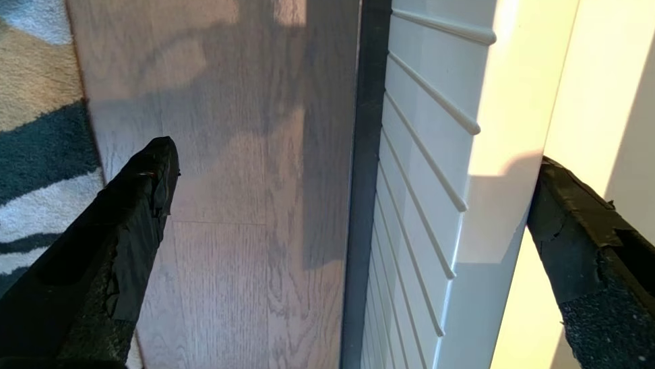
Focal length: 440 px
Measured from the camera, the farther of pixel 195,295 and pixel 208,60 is pixel 195,295.
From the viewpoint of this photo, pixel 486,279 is 13.1 cm away.
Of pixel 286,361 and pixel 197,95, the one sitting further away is pixel 286,361.
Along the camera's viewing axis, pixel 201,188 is 56.9 cm out.
